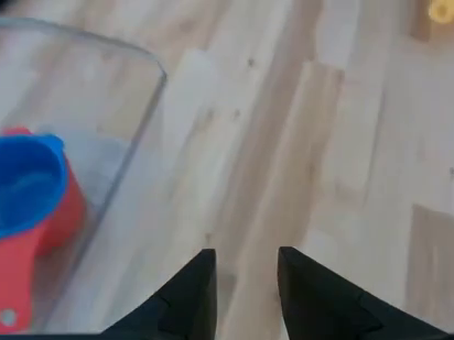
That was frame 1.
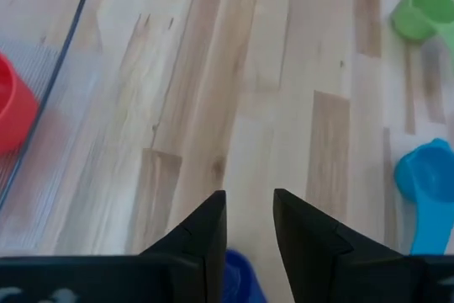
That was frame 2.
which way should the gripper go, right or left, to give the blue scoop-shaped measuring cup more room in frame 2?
left

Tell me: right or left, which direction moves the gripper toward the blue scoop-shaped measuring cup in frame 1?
left

